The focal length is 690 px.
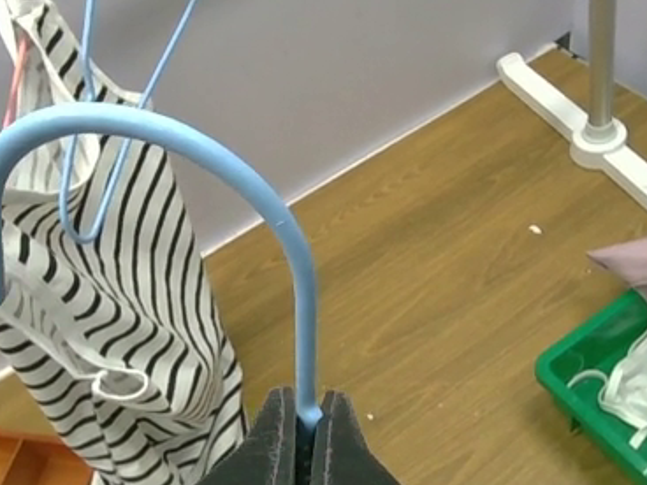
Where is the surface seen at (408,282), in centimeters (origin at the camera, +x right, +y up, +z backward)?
(8.9, -4.2, -71.4)

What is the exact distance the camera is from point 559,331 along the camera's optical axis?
0.63 meters

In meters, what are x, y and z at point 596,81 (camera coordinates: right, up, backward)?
(0.272, 0.159, -0.696)

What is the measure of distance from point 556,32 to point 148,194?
0.60 m

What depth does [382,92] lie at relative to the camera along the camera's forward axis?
2.711 feet

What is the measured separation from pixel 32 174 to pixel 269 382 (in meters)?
0.33

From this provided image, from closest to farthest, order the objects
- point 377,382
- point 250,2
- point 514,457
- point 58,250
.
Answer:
1. point 58,250
2. point 514,457
3. point 377,382
4. point 250,2

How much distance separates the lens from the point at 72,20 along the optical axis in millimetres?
618

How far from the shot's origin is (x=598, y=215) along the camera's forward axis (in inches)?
28.01

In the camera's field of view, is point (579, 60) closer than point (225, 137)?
No

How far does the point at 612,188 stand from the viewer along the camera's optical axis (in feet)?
2.40

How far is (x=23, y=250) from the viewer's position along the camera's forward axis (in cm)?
37.1

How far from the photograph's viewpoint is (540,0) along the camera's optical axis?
34.34 inches

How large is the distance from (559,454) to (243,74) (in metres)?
0.48

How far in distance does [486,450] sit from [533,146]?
0.38 meters

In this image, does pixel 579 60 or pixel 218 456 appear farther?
pixel 579 60

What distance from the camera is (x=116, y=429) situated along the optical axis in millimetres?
503
